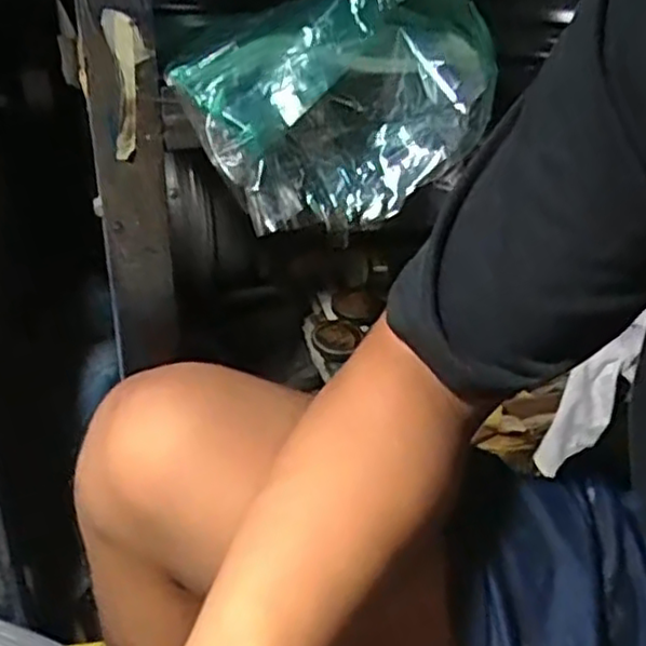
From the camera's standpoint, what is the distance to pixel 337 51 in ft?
1.594

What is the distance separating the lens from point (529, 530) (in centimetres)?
42.7

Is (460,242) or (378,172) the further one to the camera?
(378,172)

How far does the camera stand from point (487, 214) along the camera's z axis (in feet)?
1.136

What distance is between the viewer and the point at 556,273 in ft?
1.074

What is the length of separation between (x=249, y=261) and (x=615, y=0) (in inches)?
46.34

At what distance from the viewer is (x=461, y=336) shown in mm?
346

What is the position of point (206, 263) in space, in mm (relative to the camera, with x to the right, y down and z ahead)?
(-215, -111, 1377)

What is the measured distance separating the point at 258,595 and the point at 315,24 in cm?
35.5

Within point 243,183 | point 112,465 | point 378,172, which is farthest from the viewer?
point 378,172

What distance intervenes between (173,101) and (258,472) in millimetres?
283

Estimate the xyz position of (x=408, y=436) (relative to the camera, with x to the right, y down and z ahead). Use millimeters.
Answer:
(40, 54, 350)

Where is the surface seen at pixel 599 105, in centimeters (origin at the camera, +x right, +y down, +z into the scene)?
(10.8, -8.5, 28.9)

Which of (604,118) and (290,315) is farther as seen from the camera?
(290,315)

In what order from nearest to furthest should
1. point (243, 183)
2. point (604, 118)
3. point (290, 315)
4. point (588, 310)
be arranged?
point (604, 118)
point (588, 310)
point (243, 183)
point (290, 315)

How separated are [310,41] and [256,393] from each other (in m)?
0.231

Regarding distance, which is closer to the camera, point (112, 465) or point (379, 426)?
point (379, 426)

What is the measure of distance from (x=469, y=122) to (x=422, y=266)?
0.700 feet

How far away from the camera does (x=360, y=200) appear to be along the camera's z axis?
561 millimetres

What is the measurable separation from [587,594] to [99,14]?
46.5 cm

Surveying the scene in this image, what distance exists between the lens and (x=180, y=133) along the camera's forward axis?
1.796 feet

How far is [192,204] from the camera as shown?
1.251 m

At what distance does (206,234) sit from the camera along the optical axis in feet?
4.329
